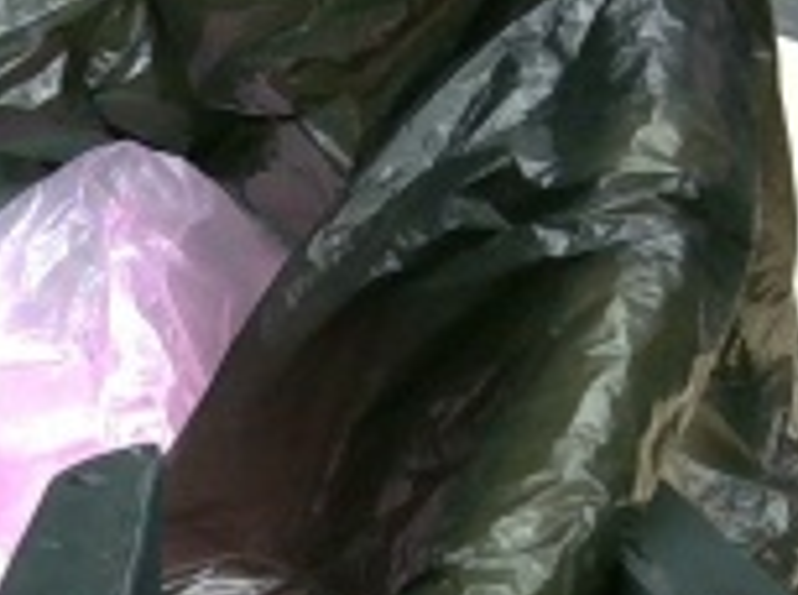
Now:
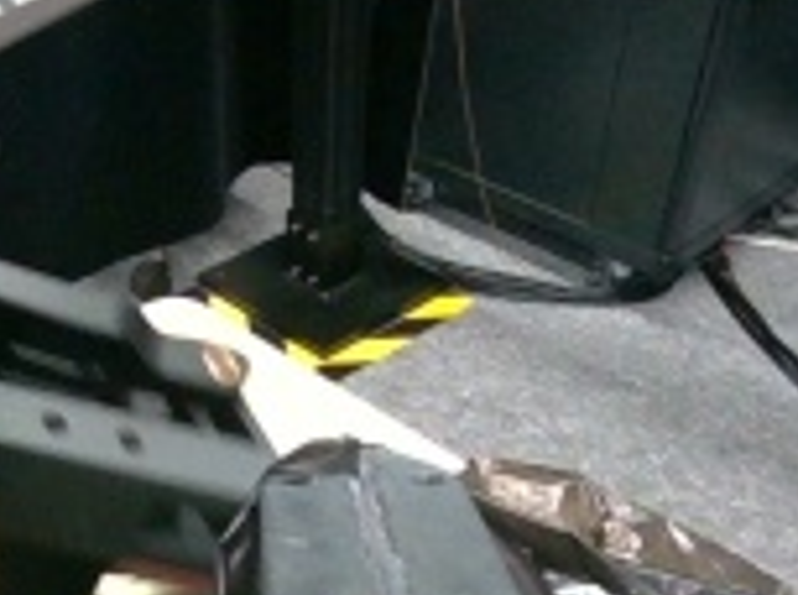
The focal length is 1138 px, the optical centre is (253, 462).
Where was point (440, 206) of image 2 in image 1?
out of view
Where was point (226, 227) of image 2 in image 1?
out of view
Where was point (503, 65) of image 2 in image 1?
out of view
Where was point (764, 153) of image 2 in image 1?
out of view
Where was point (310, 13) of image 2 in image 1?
out of view
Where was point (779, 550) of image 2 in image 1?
out of view
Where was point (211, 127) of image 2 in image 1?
out of view
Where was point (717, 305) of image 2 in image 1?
out of view
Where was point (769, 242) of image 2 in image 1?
out of view
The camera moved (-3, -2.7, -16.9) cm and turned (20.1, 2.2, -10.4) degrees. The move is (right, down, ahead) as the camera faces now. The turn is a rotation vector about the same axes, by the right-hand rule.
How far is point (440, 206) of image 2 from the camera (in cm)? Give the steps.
In image 1: out of view, so can't triangulate
Depth by eye ≈ 184.7 cm
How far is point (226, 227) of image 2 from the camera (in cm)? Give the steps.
In image 1: out of view, so can't triangulate
Depth by eye ≈ 186.0 cm
